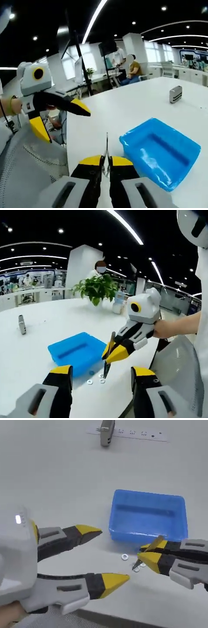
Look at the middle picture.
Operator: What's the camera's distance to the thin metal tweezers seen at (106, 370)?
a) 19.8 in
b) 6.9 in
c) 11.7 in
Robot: b
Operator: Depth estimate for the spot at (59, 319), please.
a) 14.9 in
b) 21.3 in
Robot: b
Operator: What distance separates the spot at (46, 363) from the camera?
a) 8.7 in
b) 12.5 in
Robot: a
